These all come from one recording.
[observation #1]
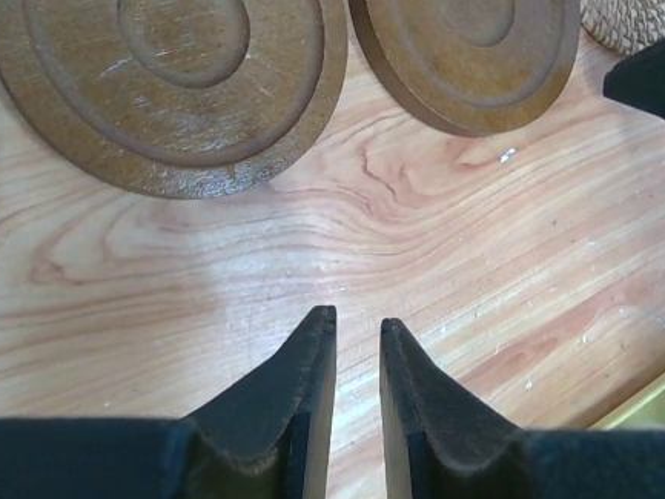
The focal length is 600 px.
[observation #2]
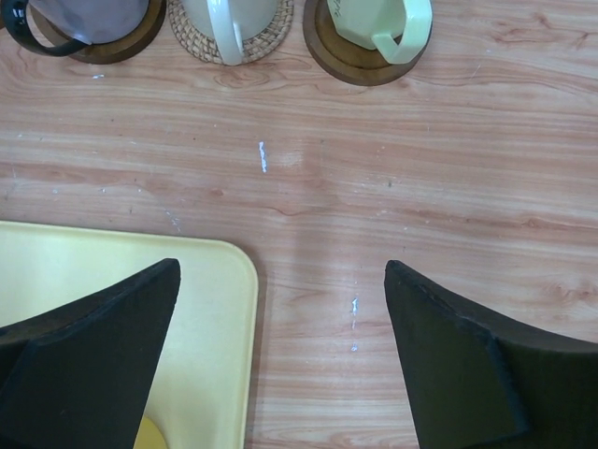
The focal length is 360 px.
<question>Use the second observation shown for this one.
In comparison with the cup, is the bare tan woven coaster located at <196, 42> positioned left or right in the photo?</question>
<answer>left</answer>
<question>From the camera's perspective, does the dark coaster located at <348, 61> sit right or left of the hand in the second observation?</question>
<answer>right</answer>
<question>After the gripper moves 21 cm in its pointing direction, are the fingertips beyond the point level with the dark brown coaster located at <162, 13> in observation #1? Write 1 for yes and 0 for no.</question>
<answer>1</answer>
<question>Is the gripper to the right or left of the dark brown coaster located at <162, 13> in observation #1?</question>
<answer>right</answer>
